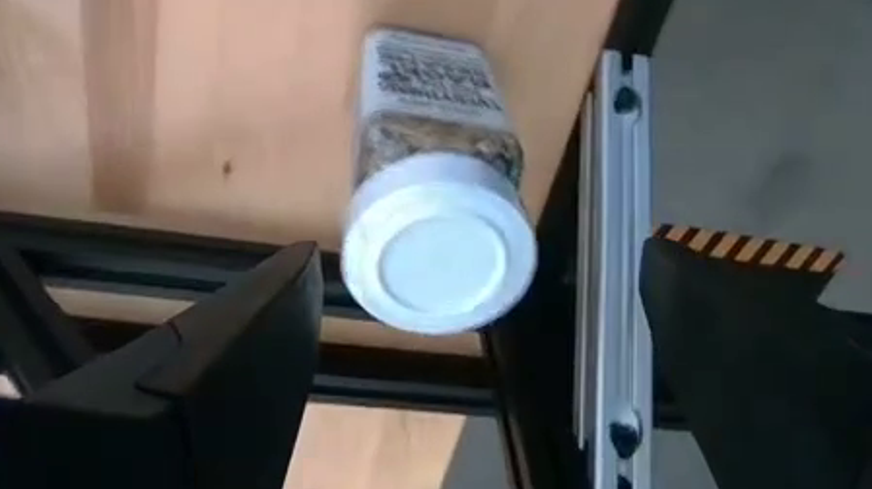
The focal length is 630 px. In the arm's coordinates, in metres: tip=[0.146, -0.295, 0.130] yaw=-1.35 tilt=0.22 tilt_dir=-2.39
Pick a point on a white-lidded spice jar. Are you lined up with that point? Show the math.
White-lidded spice jar: at (439, 241)
Going straight down, the gripper lands at: (446, 171)
Offset right in the image ≈ -0.002 m
Offset up in the image ≈ -0.014 m
Image right, in the arm's axes = (cos(yaw), sin(yaw)) = (cos(-1.35), sin(-1.35)) = (0.219, -0.976)
Image up, in the arm's axes = (-sin(yaw), cos(yaw)) = (0.976, 0.219)
Move = offset right * image right + offset up * image up = -0.002 * (0.219, -0.976) + (-0.014) * (0.976, 0.219) = (-0.014, -0.001) m
Target = tip + move = (0.146, -0.295) + (-0.014, -0.001) = (0.132, -0.296) m
Distance to move = sqrt((-0.014)^2 + (-0.001)^2) = 0.014 m
Lined up (within 0.02 m)? 0.014 < 0.02, so yes
